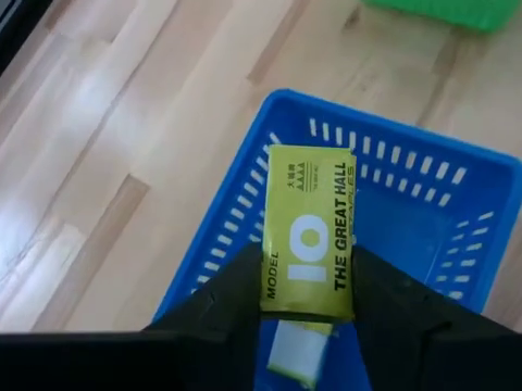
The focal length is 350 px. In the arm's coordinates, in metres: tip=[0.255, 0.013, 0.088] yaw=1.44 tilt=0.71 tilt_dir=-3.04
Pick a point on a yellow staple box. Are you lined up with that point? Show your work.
Yellow staple box: pixel (310, 234)
Where the gripper would land, going straight down: (305, 259)
Gap right in the image: about 0.003 m
Gap up in the image: about 0.004 m
Image right, in the arm's axes = (cos(yaw), sin(yaw)) = (cos(1.44), sin(1.44)) = (0.130, 0.991)
Image up, in the arm's axes = (-sin(yaw), cos(yaw)) = (-0.991, 0.130)
Move = gap right * image right + gap up * image up = 0.003 * (0.130, 0.991) + 0.004 * (-0.991, 0.130) = (-0.004, 0.003) m
New position = tip + move = (0.255, 0.013) + (-0.004, 0.003) = (0.251, 0.016) m
Distance to move = sqrt((-0.004)^2 + 0.003^2) = 0.005 m
Lined up (within 0.02 m)? 0.005 < 0.02, so yes
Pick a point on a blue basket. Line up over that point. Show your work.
Blue basket: pixel (465, 217)
Where the gripper would land, going straight down: (305, 259)
Gap right in the image: about 0.080 m
Gap up in the image: about 0.036 m
Image right, in the arm's axes = (cos(yaw), sin(yaw)) = (cos(1.44), sin(1.44)) = (0.130, 0.991)
Image up, in the arm's axes = (-sin(yaw), cos(yaw)) = (-0.991, 0.130)
Move = gap right * image right + gap up * image up = 0.080 * (0.130, 0.991) + 0.036 * (-0.991, 0.130) = (-0.025, 0.084) m
New position = tip + move = (0.255, 0.013) + (-0.025, 0.084) = (0.230, 0.097) m
Distance to move = sqrt((-0.025)^2 + 0.084^2) = 0.088 m
Lined up before moving (within 0.02 m)? 0.088 >= 0.02, so no
